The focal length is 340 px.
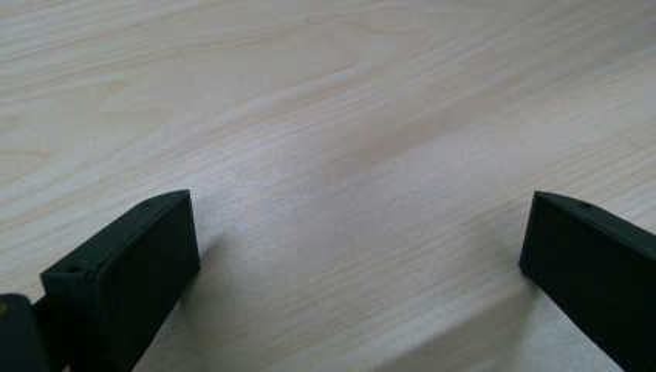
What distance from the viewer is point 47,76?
0.434 ft

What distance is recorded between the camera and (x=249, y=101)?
0.416 feet

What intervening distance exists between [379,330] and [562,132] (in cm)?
9.6

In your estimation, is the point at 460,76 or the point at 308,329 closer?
the point at 308,329

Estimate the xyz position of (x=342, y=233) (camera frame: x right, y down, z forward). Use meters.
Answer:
(0.004, 0.015, 0.105)

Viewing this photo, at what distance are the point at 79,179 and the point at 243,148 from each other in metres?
0.06

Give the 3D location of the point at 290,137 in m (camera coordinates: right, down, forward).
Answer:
(-0.014, -0.017, 0.120)

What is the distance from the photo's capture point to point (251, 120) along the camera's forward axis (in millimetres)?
123

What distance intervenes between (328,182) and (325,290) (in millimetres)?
35

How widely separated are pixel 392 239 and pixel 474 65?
3.17 inches

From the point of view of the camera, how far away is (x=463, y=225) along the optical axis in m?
0.11

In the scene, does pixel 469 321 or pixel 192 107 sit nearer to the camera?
pixel 469 321

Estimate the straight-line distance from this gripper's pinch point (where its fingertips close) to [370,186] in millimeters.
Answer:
9

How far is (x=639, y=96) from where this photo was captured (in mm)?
127

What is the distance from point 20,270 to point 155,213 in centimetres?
6.5

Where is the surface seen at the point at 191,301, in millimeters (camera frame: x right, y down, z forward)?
(-40, 33, 97)

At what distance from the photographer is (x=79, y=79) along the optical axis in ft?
0.43

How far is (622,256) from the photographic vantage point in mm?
61

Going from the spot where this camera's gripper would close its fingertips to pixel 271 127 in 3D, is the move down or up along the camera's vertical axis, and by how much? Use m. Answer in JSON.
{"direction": "up", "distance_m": 0.029}

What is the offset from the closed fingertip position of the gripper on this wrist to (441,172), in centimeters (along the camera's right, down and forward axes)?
(2.9, -1.2, 0.0)

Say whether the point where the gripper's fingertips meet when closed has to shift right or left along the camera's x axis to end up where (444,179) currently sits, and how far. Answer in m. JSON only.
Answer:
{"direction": "right", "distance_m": 0.030}

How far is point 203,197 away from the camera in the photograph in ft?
0.36

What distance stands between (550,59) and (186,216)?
0.15 metres

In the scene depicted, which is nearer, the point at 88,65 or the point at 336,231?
the point at 336,231

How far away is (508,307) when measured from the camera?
0.314 feet
